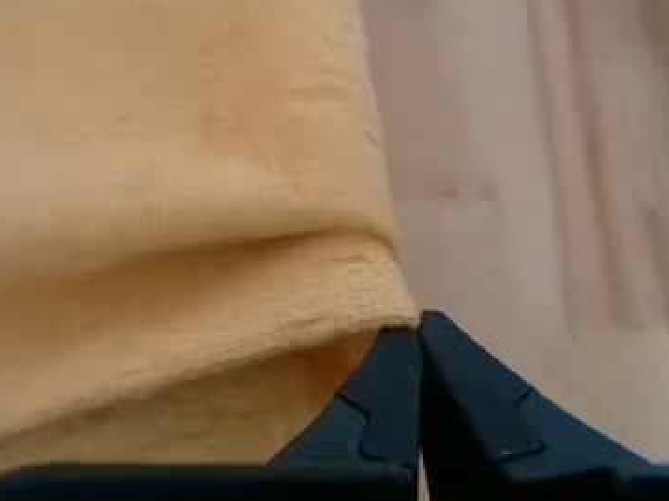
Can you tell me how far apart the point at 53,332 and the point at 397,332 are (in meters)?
0.075

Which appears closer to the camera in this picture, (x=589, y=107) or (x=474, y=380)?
(x=474, y=380)

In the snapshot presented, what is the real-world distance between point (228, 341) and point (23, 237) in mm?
49

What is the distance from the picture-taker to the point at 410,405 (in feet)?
0.231

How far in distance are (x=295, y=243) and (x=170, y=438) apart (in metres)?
0.049

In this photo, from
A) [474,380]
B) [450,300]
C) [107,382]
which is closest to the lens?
[474,380]

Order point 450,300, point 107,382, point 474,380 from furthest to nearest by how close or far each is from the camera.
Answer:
point 450,300 > point 107,382 > point 474,380

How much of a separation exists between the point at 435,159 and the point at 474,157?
0.042 feet

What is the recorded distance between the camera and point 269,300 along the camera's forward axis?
11.9cm

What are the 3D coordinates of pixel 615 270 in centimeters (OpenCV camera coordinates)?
(8.4, 0.6, 17.6)

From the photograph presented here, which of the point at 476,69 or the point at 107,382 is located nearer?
the point at 107,382

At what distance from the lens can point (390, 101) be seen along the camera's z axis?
0.186 metres

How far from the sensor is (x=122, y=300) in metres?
0.127

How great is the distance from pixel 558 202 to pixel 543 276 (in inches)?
1.02

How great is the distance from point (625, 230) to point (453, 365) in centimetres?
12.7

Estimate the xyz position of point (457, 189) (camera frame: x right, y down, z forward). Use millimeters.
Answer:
(37, -18, 178)

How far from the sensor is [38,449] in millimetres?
126

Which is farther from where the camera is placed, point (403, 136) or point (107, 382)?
point (403, 136)

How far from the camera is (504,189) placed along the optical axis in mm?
181

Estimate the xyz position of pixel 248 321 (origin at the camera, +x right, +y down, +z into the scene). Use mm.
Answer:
(-16, 14, 118)

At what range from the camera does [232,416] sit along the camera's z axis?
0.429ft

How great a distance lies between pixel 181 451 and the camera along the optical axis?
0.418 ft

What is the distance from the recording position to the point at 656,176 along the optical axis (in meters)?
0.191
